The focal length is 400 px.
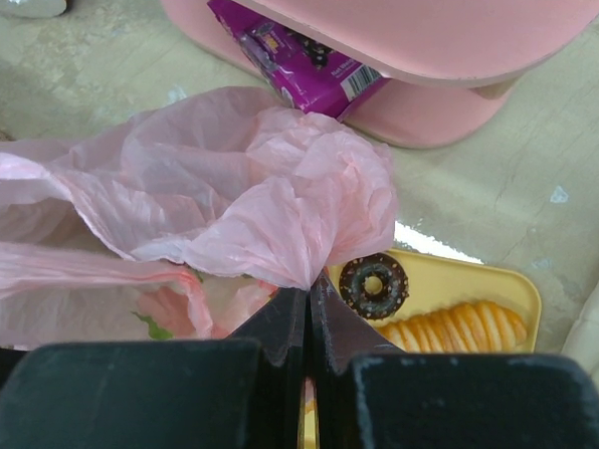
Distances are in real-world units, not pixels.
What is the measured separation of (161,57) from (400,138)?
0.943ft

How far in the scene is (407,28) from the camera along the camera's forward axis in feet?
0.714

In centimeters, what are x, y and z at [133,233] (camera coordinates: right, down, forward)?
(-6.9, 0.4, 16.6)

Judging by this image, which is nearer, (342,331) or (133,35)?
(342,331)

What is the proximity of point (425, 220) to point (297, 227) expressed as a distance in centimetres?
30.5

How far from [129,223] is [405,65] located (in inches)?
6.52

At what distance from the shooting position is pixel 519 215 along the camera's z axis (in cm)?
38.6

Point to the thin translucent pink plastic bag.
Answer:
[235, 188]

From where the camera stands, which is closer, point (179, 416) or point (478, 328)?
point (179, 416)

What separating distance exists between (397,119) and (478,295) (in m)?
0.193

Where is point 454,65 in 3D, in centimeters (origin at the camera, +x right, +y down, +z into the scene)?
(8.5, -8.7, 21.3)

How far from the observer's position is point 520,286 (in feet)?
1.244

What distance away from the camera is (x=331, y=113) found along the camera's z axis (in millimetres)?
335

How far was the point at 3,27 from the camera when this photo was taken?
491mm

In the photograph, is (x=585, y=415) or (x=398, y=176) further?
(x=398, y=176)

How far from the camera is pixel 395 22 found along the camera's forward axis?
219 mm

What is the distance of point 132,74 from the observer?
0.460 m

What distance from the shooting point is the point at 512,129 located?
38.9 centimetres
